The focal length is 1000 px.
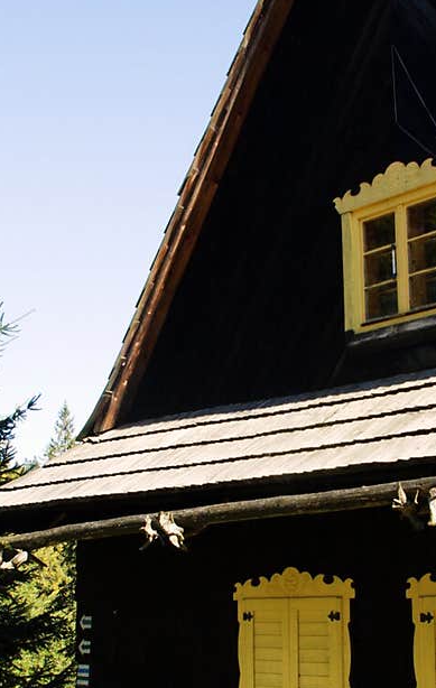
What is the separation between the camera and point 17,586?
13.6m

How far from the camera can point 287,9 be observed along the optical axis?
1015 cm

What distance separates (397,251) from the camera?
8704mm

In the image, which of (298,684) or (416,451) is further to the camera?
(298,684)

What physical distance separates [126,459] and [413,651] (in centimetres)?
376

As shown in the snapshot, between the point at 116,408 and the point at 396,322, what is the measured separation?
3784 millimetres

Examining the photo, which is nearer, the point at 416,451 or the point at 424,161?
the point at 416,451

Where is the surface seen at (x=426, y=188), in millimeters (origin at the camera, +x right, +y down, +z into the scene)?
(1768, -1303, 8529)

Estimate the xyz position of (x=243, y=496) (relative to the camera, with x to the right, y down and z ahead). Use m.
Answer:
(0.21, 1.24, 8.01)

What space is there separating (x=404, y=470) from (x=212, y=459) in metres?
2.29

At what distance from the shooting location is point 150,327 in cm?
1091

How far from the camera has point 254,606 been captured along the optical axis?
8.55 metres

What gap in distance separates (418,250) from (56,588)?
53.4 feet

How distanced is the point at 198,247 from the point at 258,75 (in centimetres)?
180

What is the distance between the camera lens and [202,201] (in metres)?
10.6

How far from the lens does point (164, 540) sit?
822 centimetres

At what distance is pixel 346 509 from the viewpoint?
698 cm

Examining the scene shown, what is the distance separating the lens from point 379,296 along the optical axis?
9.00 metres

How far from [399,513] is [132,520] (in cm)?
273

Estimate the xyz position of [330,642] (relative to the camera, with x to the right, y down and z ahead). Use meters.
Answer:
(0.90, 2.41, 7.83)
